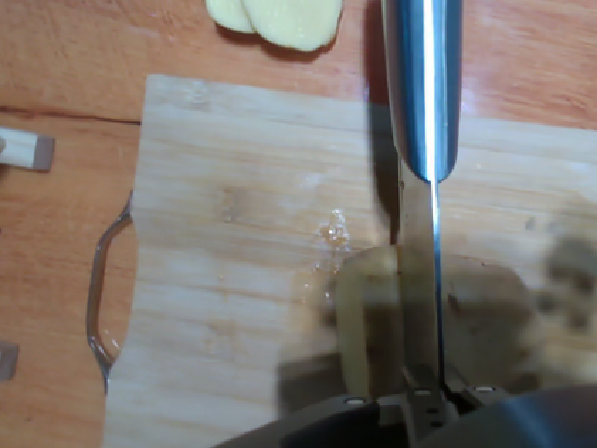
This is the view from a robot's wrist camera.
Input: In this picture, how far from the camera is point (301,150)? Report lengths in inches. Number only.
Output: 13.5
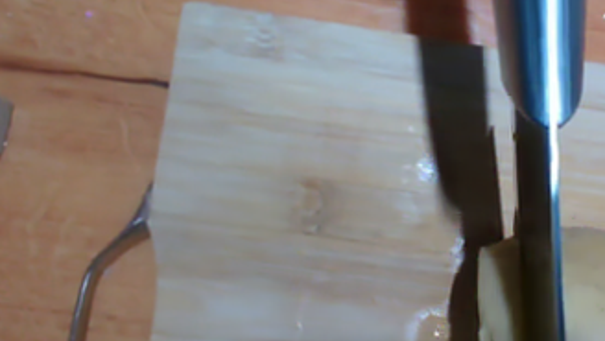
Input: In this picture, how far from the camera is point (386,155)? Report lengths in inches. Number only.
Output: 11.1
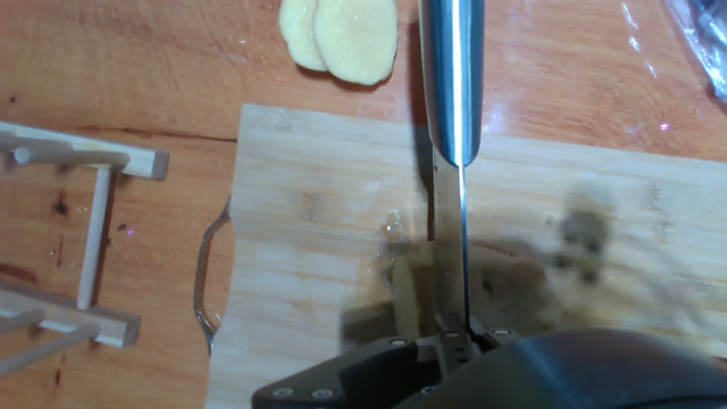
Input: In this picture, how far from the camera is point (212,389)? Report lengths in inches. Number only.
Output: 14.1
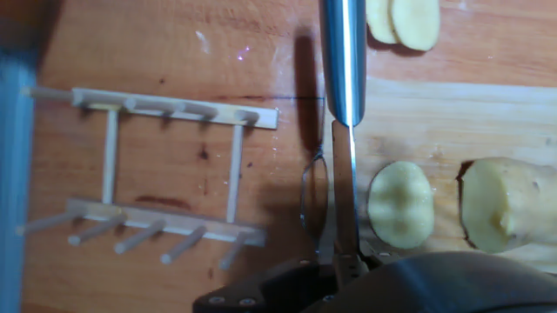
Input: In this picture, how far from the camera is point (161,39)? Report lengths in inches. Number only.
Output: 16.2
